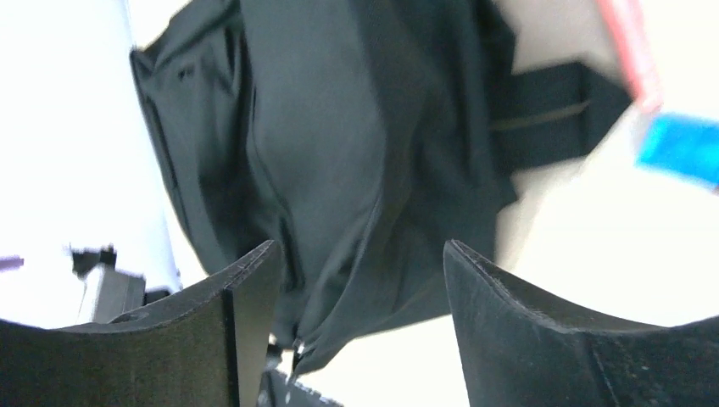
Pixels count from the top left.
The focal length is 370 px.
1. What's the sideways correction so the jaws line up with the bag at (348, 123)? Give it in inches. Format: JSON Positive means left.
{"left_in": 0.4}
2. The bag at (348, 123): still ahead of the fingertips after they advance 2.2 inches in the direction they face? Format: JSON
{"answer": true}
